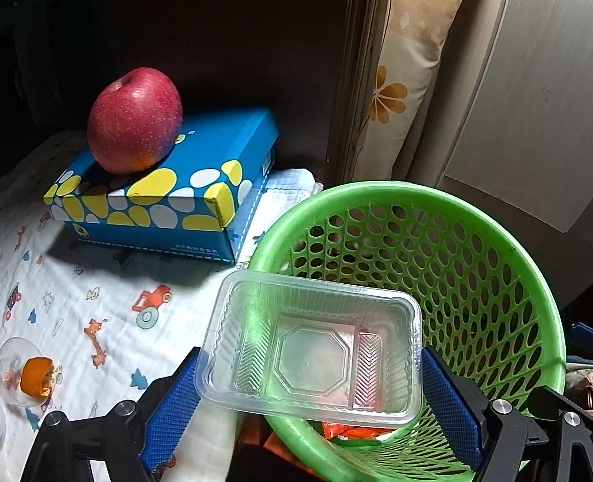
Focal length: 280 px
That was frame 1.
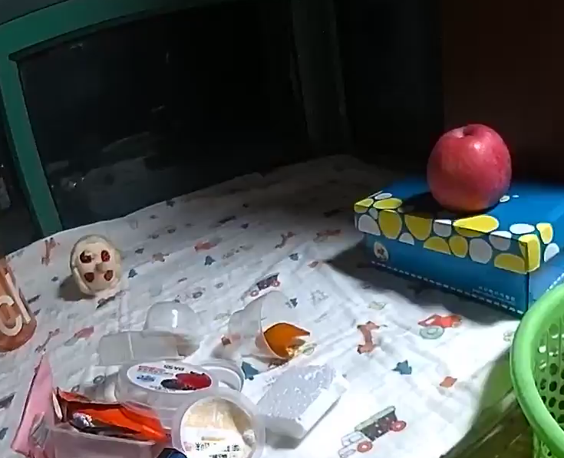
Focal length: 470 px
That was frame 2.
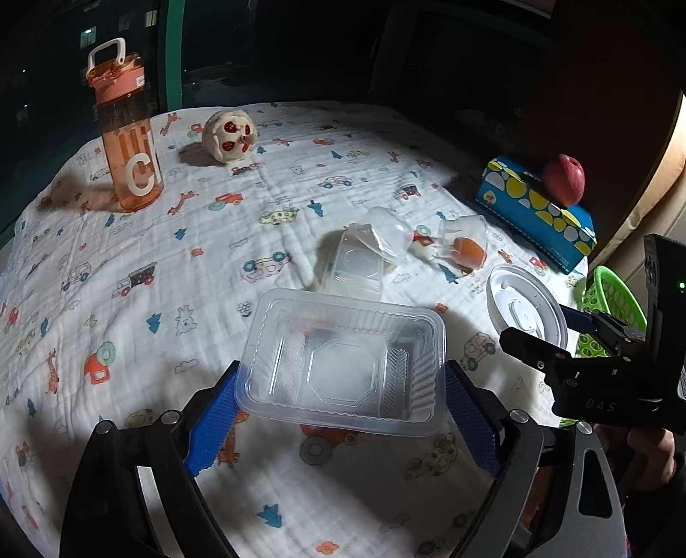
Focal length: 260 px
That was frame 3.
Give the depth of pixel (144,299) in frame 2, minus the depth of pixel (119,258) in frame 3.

16.3 inches.

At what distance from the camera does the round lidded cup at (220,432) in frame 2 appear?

12.9 inches.

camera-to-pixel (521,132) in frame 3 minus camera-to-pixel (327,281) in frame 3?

5.3 inches.

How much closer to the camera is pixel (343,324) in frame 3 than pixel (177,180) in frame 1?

2.6 inches.

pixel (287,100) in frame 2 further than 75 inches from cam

No.

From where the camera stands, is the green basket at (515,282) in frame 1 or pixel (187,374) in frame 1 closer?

Pixel (187,374) in frame 1.

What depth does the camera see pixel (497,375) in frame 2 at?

12.9 inches.

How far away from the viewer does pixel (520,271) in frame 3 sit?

7.8 inches.

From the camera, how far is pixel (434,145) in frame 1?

22.7 inches.

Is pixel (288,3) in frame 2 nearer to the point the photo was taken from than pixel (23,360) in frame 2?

No.

